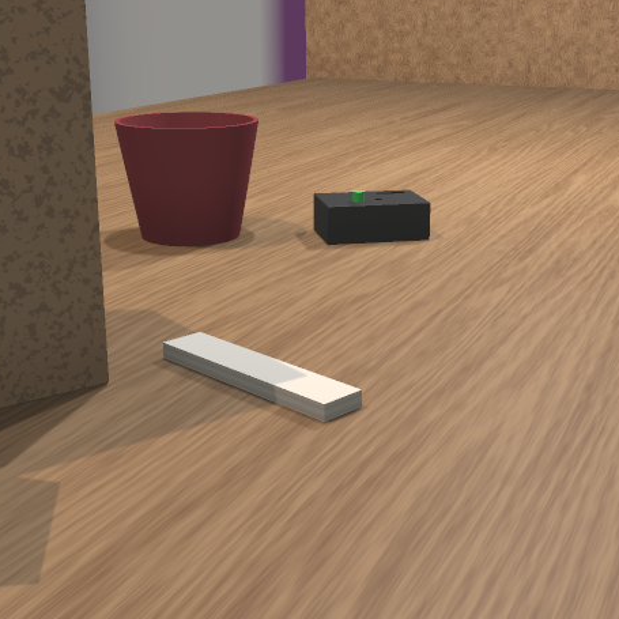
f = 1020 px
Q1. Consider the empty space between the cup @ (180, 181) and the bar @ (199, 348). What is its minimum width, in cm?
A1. about 16.8 centimetres

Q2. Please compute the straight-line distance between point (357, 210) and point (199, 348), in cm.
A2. about 21.0 centimetres

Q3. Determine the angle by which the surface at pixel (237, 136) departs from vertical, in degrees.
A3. about 10 deg

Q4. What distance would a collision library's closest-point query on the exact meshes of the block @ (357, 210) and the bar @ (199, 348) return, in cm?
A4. about 18.2 centimetres

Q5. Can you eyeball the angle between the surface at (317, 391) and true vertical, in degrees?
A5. about 90 deg

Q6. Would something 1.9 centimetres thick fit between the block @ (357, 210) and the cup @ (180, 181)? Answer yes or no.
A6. yes

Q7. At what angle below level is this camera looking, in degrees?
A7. about 17 deg

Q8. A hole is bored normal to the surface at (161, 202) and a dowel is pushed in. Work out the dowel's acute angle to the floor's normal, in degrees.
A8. about 79 deg

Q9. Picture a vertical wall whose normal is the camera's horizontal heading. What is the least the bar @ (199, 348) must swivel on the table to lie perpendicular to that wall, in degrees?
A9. about 44 deg

